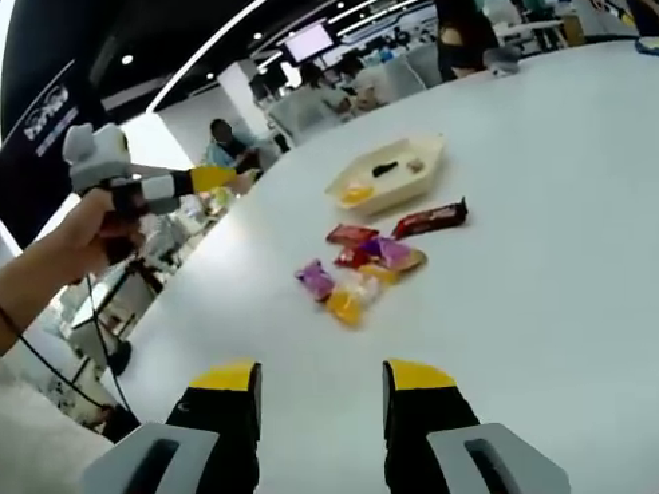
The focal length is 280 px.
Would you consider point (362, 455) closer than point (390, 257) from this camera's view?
Yes

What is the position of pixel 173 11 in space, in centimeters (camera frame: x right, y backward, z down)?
(-195.8, -221.4, -293.8)

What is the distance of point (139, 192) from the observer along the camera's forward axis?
0.729ft

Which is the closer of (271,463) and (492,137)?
(271,463)

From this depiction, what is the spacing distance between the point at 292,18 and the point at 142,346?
5711 mm

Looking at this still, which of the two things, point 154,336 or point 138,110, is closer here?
point 154,336

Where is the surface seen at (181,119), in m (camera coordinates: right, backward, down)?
(-2.781, -4.420, -2.364)

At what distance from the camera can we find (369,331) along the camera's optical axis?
0.246 metres

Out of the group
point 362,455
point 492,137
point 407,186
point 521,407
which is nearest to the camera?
point 521,407

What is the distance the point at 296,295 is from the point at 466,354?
22.1cm

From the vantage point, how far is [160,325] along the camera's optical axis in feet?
1.634

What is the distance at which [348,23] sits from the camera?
14.472 ft

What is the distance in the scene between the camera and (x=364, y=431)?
0.171 meters

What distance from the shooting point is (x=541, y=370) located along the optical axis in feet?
0.437

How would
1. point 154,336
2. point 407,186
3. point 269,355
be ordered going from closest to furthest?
point 269,355 < point 407,186 < point 154,336

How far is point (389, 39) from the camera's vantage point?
450.5 centimetres

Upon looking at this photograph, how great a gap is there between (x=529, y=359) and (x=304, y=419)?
176mm

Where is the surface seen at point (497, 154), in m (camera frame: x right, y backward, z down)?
(0.249, -0.349, -0.132)

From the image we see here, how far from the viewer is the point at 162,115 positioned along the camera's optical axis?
4.177m

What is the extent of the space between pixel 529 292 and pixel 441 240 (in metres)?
0.121

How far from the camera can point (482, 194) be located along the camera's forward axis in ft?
0.994

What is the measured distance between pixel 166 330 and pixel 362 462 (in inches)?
18.09

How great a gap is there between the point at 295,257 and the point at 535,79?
741mm
